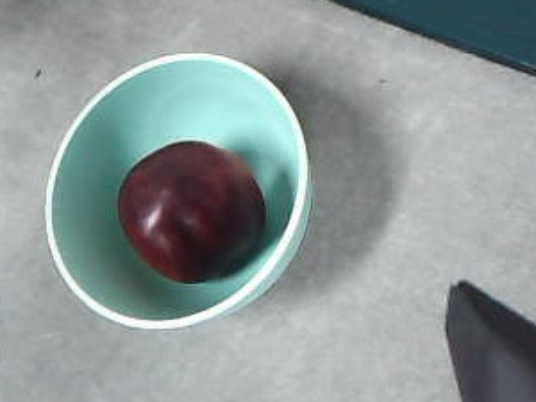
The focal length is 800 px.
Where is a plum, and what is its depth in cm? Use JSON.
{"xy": [192, 201], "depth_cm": 32.8}
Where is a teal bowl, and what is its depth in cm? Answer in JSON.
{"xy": [179, 97], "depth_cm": 37.9}
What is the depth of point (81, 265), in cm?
36.1
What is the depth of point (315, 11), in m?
0.41
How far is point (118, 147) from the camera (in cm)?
38.6
